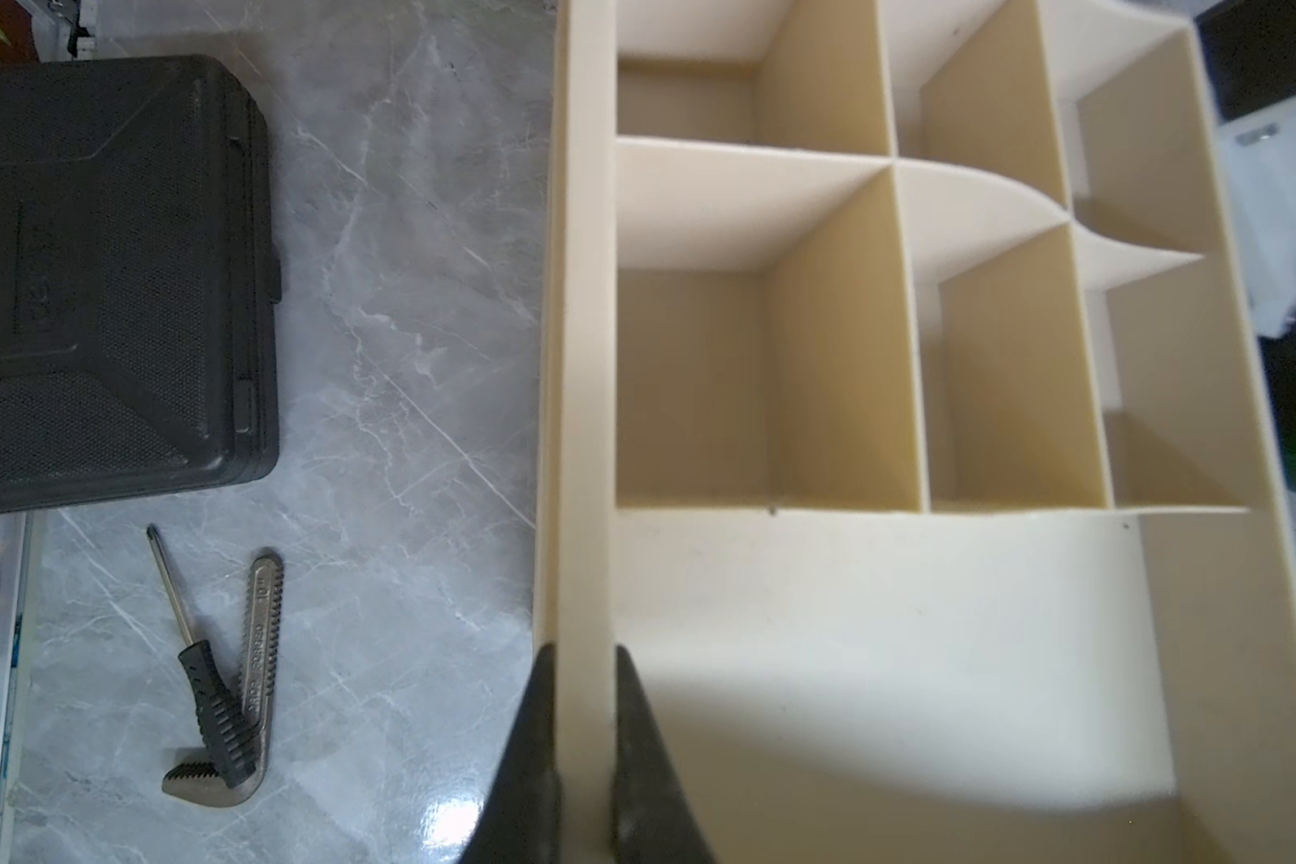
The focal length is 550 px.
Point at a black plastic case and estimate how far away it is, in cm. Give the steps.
Location: (71, 185)
Edge pixels: (36, 65), (65, 503)
Size in pixels = sqrt((65 - 36)^2 + (503 - 65)^2) = 439 px
Physical size ≈ 22.8 cm
Depth = focal length * physical size / size in pixels = 550 * 22.8 / 439 = 28.6 cm
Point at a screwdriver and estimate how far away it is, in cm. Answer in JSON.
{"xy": [227, 730], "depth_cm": 29.7}
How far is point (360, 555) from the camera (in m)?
0.34
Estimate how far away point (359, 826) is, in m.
0.31
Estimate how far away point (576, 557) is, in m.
0.08
